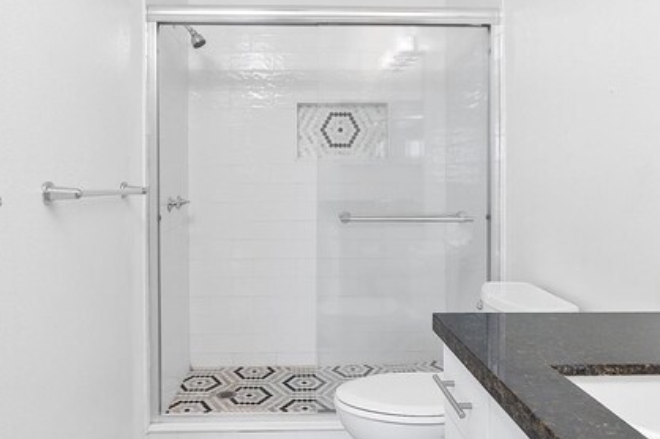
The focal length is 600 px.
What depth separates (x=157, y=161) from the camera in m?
2.48

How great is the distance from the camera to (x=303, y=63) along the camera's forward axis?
2.98 meters

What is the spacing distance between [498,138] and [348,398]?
125cm

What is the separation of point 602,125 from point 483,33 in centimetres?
103

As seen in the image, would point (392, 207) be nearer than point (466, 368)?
No

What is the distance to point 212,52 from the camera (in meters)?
3.07

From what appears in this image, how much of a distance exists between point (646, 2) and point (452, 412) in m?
1.06

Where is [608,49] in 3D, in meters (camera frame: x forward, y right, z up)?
(1.61, 0.74, 0.45)

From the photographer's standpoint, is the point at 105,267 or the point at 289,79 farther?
the point at 289,79

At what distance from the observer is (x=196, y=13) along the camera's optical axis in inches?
93.7

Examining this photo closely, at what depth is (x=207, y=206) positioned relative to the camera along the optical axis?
3231 mm

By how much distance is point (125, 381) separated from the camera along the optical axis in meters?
2.14

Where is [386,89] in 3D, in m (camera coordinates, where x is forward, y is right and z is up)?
(2.79, 0.26, 0.61)

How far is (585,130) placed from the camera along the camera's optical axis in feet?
5.75

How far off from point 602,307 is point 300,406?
1410mm

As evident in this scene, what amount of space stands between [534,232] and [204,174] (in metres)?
1.77

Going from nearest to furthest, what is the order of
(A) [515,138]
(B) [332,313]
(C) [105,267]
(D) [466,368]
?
1. (D) [466,368]
2. (C) [105,267]
3. (A) [515,138]
4. (B) [332,313]

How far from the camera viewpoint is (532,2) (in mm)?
2118

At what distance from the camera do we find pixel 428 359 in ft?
9.04

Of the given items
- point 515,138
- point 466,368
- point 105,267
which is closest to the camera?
point 466,368

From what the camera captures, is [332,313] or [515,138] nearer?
[515,138]

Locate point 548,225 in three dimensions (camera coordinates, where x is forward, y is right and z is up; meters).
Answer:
(2.04, 0.73, -0.02)

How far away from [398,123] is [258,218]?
99 cm
